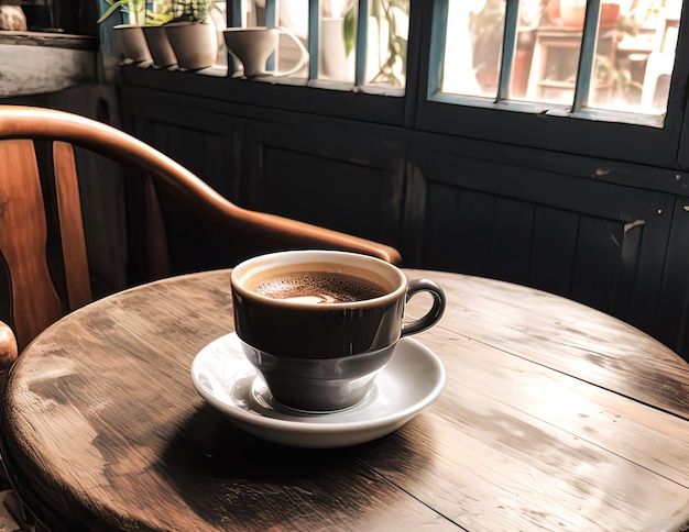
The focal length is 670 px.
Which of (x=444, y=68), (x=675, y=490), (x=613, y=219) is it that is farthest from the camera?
(x=444, y=68)

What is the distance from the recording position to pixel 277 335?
492 mm

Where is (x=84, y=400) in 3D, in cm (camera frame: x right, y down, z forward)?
(-22, 12, 58)

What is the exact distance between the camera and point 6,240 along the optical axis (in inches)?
42.2

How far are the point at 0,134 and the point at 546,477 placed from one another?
0.95 m

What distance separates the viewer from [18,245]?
3.54 ft

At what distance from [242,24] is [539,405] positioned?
53.4 inches

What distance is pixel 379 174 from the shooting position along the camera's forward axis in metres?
1.38

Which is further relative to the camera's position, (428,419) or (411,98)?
(411,98)

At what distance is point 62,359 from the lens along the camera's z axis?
2.15ft

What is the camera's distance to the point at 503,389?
0.63 m

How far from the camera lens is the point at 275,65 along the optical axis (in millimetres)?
1647

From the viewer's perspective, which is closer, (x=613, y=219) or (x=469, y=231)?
(x=613, y=219)

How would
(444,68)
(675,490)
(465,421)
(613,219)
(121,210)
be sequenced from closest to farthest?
(675,490) → (465,421) → (613,219) → (444,68) → (121,210)

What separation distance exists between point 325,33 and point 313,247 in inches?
27.7

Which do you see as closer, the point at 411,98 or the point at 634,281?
the point at 634,281

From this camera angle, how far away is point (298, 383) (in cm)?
51

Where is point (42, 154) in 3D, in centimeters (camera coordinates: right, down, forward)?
(-96, -35, 213)

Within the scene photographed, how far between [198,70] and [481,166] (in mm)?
884

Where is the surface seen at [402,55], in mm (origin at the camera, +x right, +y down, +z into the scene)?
(117, -427, 1361)

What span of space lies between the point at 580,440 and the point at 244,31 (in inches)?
47.4

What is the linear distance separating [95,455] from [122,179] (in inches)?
67.6

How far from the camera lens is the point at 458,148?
1211 millimetres
